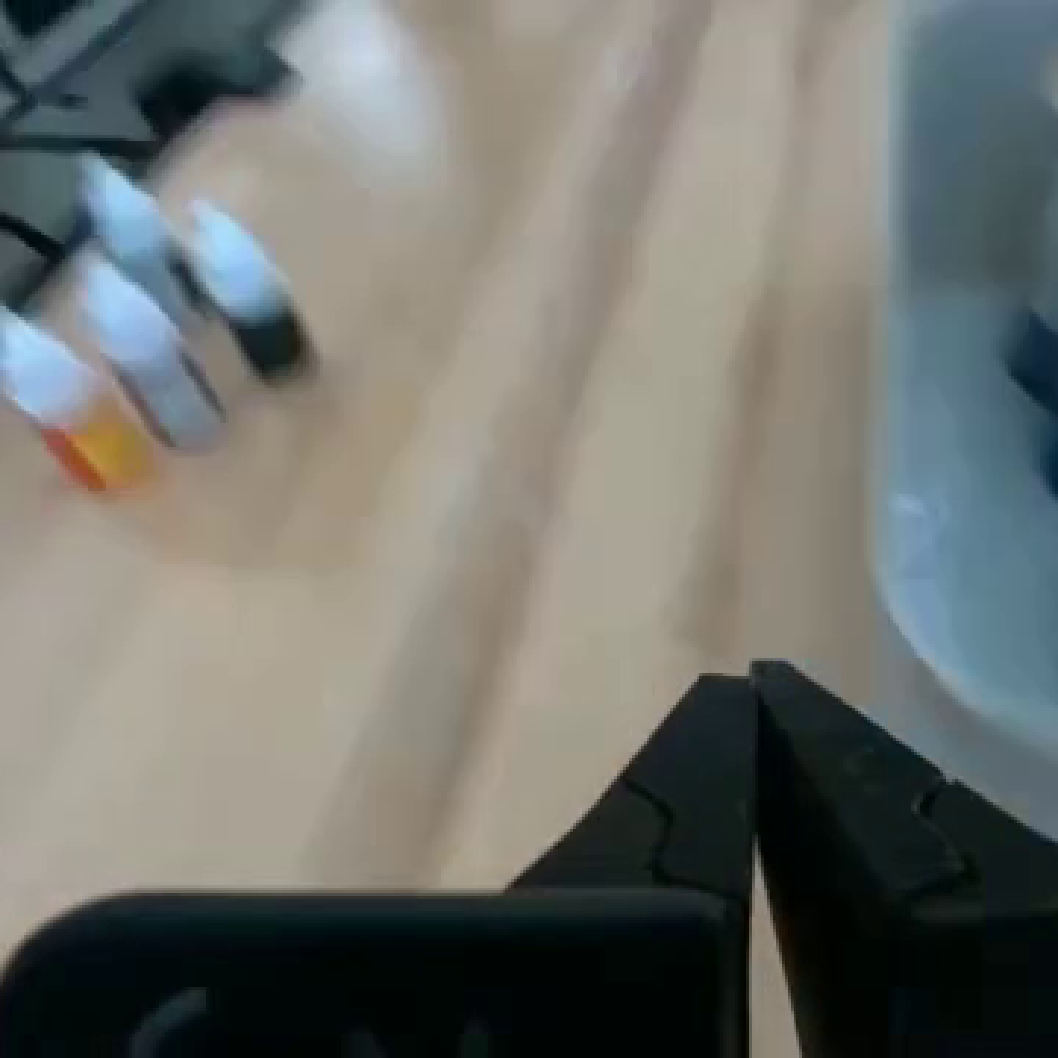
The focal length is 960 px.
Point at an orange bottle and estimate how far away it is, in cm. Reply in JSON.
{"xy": [54, 386], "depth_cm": 22.6}
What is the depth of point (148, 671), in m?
0.212
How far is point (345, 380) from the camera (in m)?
0.268
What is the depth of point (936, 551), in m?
0.216
